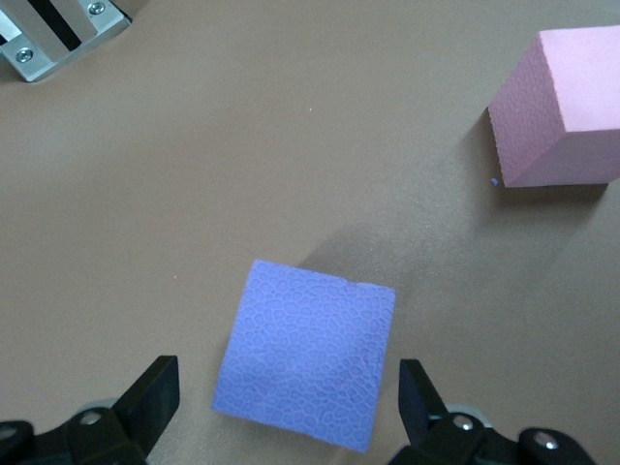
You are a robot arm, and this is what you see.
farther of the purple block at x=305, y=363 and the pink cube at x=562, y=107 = pink cube
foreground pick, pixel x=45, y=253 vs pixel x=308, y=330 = pixel x=308, y=330
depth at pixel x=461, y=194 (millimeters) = 223
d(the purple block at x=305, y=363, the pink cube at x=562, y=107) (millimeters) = 163
